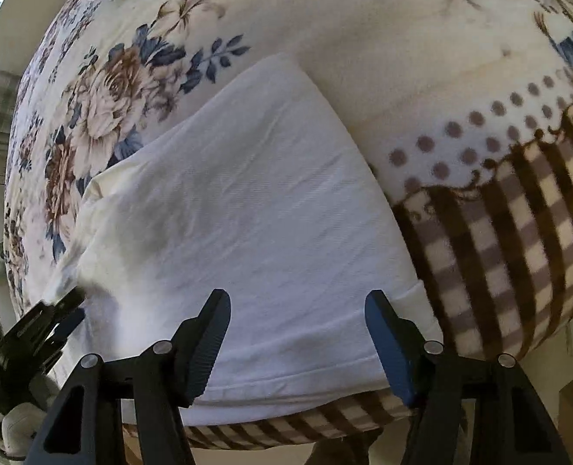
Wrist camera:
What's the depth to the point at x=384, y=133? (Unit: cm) 17
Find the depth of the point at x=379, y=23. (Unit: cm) 16
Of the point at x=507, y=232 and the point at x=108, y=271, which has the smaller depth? point at x=507, y=232
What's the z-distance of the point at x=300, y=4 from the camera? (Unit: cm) 19
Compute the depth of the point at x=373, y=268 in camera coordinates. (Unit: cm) 16
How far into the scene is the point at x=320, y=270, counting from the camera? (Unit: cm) 17
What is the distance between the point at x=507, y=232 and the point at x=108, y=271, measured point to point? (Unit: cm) 37
